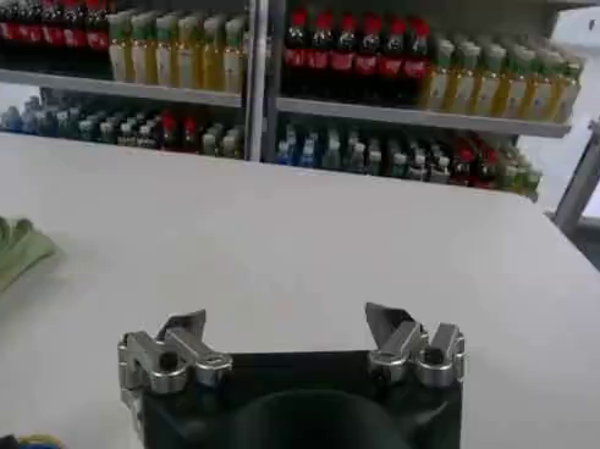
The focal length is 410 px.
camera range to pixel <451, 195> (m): 0.59
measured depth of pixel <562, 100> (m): 1.23
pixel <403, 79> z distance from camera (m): 1.24
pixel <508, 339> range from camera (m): 0.34
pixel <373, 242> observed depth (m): 0.46
